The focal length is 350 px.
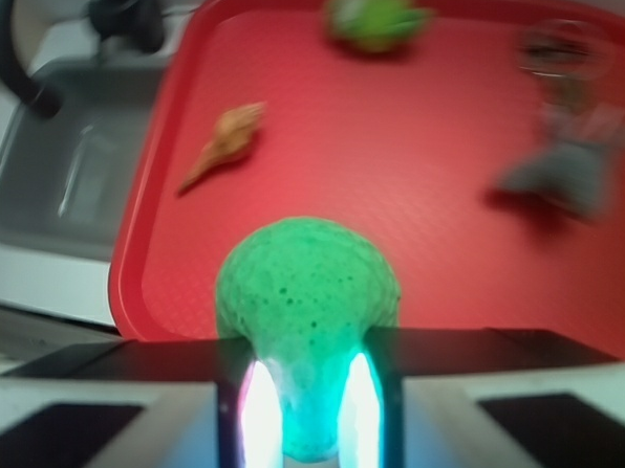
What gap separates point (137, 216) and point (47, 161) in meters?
0.136

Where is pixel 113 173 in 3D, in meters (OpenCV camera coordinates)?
(-0.169, -0.052, 0.282)

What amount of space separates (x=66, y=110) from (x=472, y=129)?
350mm

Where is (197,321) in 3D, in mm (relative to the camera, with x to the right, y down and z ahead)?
(-80, 61, 236)

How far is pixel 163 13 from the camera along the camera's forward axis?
0.290 m

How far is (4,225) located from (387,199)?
329 mm

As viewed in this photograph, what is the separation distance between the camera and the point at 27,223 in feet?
0.922

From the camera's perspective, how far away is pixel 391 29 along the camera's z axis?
9.46 inches

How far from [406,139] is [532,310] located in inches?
5.50

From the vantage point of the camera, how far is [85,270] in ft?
0.855

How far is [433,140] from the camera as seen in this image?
9.69 inches

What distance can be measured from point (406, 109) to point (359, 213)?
8.6 centimetres

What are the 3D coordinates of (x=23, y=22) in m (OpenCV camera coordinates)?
(-0.296, -0.219, 0.307)

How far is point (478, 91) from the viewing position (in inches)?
9.87

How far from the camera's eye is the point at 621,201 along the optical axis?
0.734 ft

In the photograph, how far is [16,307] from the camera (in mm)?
261

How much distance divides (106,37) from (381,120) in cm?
24.3

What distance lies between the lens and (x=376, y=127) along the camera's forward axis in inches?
9.94
